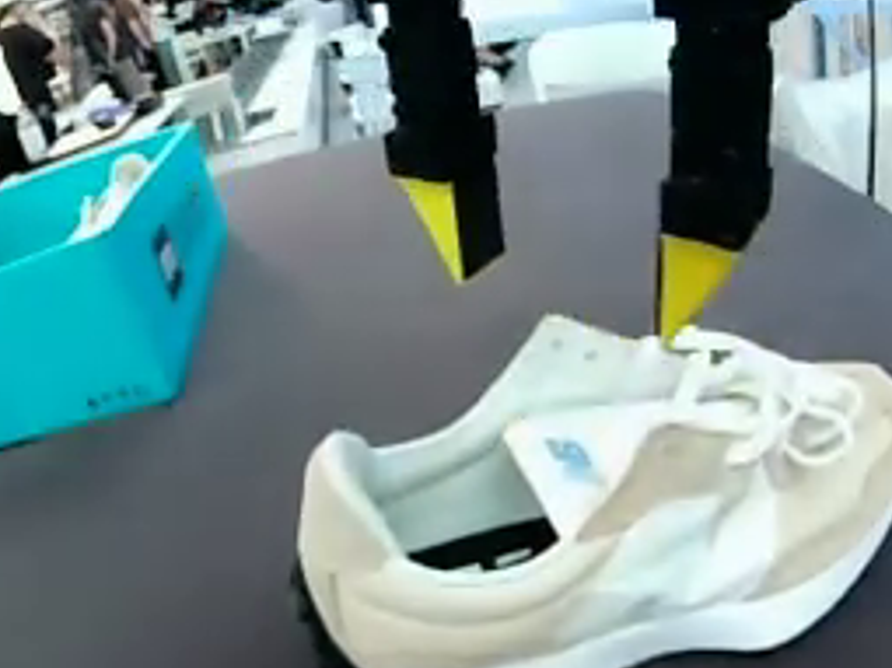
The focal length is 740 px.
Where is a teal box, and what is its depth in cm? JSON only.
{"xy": [15, 330], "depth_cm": 46.8}
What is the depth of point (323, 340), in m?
0.551
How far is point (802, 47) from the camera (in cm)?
253.8
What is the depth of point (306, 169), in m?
0.967
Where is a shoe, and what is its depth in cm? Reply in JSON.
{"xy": [638, 498], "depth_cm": 22.4}
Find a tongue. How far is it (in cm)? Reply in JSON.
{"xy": [575, 456], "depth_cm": 25.5}
